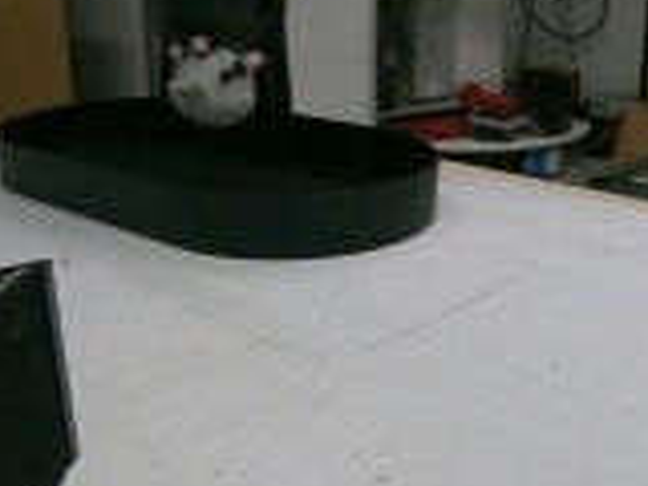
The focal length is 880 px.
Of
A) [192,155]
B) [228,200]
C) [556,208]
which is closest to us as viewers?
[228,200]

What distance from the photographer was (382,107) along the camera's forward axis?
3.119 meters

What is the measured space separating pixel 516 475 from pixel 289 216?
189 mm

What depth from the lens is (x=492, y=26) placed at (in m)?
3.151

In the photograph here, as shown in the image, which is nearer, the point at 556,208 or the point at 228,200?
the point at 228,200

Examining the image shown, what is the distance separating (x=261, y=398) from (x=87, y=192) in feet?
0.718

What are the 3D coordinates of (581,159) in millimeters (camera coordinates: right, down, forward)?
(947, -305, 3174)

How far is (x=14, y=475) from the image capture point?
8.3cm

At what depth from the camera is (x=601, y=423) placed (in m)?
0.256

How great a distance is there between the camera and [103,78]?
2514mm

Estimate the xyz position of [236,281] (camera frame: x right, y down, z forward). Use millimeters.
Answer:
(-36, 16, 376)

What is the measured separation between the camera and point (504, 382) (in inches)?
11.09

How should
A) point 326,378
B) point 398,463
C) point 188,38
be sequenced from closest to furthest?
point 398,463, point 326,378, point 188,38

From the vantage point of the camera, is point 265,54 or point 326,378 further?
point 265,54

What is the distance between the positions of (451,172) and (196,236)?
0.650ft

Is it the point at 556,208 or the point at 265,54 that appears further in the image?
the point at 265,54

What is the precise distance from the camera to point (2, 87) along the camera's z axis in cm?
203.8

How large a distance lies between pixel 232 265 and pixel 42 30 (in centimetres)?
185.3

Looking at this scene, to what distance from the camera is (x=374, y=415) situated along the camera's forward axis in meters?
0.266

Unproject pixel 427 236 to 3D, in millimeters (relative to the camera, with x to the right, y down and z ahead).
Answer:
(51, -3, 424)

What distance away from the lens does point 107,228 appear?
44.8 centimetres

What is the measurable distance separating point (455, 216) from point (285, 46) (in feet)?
0.525

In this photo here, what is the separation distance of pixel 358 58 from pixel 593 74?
137.1cm
